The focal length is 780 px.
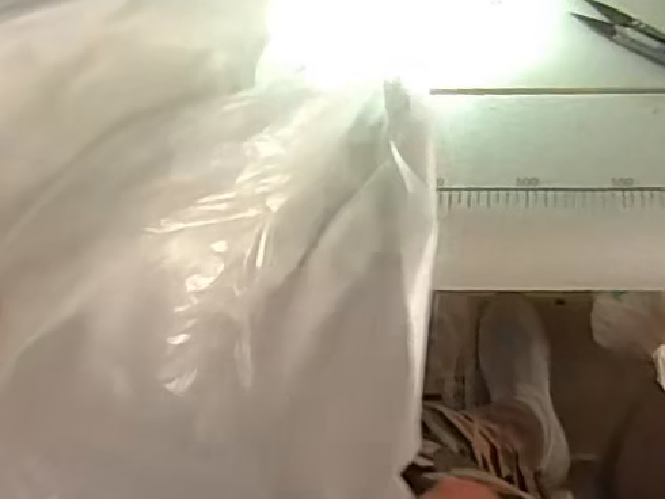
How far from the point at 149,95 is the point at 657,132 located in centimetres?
26.6

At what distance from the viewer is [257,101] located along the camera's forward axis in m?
0.398

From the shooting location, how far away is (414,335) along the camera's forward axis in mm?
394

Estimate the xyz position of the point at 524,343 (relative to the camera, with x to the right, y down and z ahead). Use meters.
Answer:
(0.227, 0.110, 0.898)

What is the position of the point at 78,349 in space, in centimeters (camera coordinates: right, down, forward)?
(-11.4, 4.5, 39.6)

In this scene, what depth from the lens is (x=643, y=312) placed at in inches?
21.56

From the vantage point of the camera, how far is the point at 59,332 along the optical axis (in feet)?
1.290

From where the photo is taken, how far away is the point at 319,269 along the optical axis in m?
0.411

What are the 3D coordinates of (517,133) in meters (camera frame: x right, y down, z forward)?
(0.101, -0.063, 0.411)

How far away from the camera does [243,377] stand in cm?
40.1

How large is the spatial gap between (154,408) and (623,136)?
0.277m

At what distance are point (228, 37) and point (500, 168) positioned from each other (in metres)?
0.157

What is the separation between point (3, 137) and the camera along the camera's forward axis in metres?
0.406

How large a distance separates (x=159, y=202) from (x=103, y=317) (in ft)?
0.198

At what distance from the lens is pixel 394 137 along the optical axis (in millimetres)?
406

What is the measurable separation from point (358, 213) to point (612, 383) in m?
0.605

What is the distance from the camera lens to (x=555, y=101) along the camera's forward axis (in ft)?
1.366
